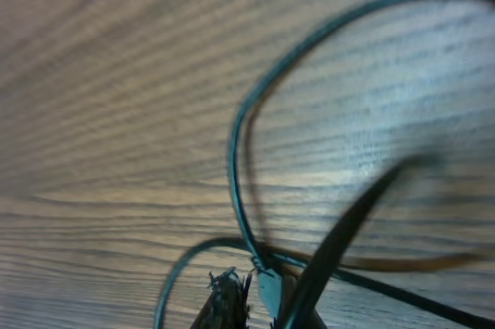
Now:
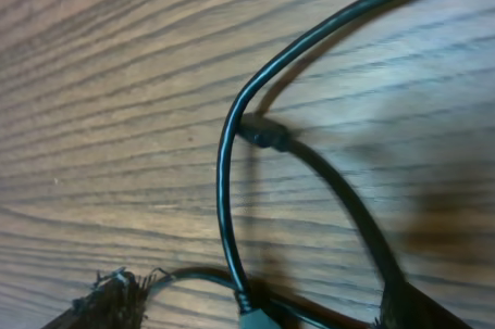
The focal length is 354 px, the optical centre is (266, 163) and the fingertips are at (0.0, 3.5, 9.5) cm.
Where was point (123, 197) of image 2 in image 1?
[127, 178]
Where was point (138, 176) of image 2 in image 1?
[138, 162]
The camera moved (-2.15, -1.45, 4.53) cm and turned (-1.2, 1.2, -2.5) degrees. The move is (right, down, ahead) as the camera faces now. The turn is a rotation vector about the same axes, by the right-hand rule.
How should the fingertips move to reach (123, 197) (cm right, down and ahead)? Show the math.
Match in image 1: (127, 178)
Lens distortion: small
Without the rotation = (127, 178) rotated by (1.2, -1.2, 2.5) degrees = (118, 164)
Shift in y = 164 - 197 = -33 px
Pixels from centre = 164 - 163 = 1 px
Depth = (focal length × move down - pixels from centre × move ahead) / shift = (354 × (-1.45) - 1 × 4.53) / (-33) = (-513.3 - 4.53) / (-33) = -517.83 / (-33) = 15.7 cm
Right of the camera = (x - centre x) × depth / focal length = (123 - 266) × 15.7 / 354 = -6.3 cm
Down from the camera = (y - centre y) × depth / focal length = (197 - 163) × 15.7 / 354 = 1.5 cm
From the fingertips = (right, down, depth) - fingertips = (-6.3, 1.5, 15.7) - (0.0, 3.5, 9.5) = (-6.3, -2.0, 6.2) cm
Would closing now pinch that exact spot? no
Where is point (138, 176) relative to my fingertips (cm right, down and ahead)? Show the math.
Match in image 1: (138, 162)
Lens distortion: small
Without the rotation = (138, 162) rotated by (1.2, -1.2, 2.5) degrees = (130, 149)
Shift in y = 149 - 176 = -27 px
Pixels from centre = 149 - 163 = -14 px
Depth = (focal length × move down - pixels from centre × move ahead) / shift = (354 × (-1.45) - (-14) × 4.53) / (-27) = (-513.3 - (-63.42)) / (-27) = -449.88 / (-27) = 16.7 cm
Right of the camera = (x - centre x) × depth / focal length = (138 - 266) × 16.7 / 354 = -6.0 cm
Down from the camera = (y - centre y) × depth / focal length = (176 - 163) × 16.7 / 354 = 0.6 cm
From the fingertips = (right, down, depth) - fingertips = (-6.0, 0.6, 16.7) - (0.0, 3.5, 9.5) = (-6.0, -2.9, 7.2) cm
Would closing now pinch that exact spot? no
